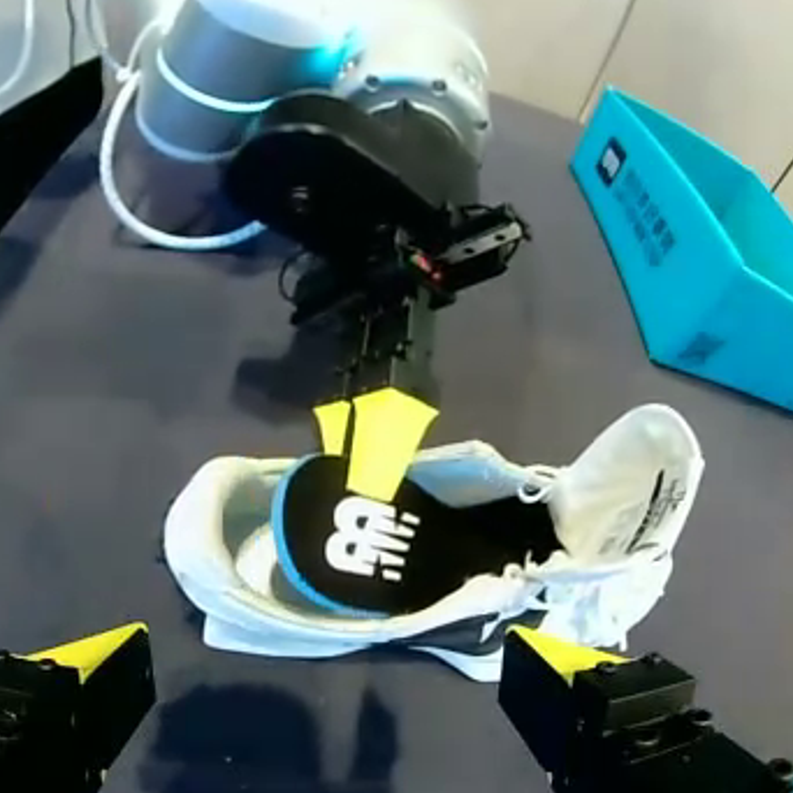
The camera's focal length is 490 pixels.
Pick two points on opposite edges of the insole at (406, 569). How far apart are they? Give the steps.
True span: about 4.9 cm
Opposite edges: (397, 613), (424, 493)
Span in the image = sqrt((424 - 397)^2 + (613 - 493)^2) = 123 px
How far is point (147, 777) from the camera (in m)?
0.211
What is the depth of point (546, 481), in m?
0.196
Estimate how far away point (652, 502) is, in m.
0.146
